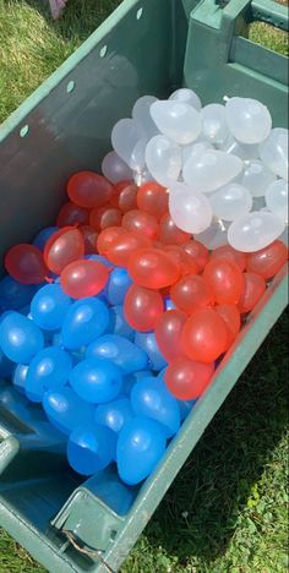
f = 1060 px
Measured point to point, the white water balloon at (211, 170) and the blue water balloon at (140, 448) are 32 centimeters apart.
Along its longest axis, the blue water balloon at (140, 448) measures 7 centimeters.
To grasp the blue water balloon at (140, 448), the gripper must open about 5 centimeters.
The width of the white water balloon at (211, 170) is 5 centimeters.
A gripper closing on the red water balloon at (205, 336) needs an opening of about 5 centimeters.
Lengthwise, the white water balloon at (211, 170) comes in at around 7 centimeters.
